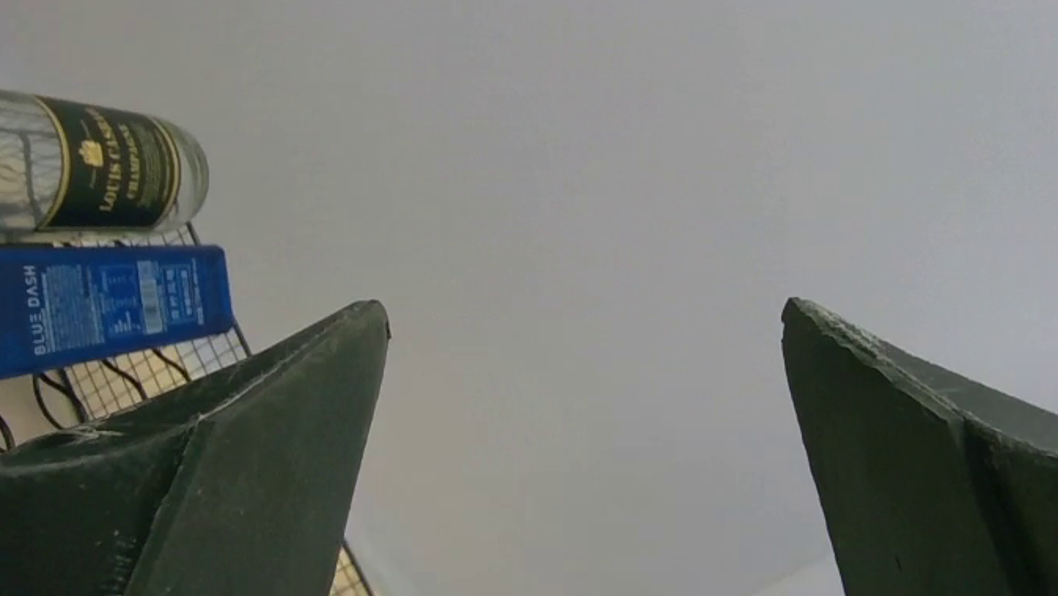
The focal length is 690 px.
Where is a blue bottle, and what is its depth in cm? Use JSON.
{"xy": [22, 310], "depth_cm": 31.3}
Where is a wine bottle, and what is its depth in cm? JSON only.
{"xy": [35, 169], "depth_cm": 35.2}
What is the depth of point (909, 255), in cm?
64.3
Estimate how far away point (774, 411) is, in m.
0.68
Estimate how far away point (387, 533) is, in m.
0.70
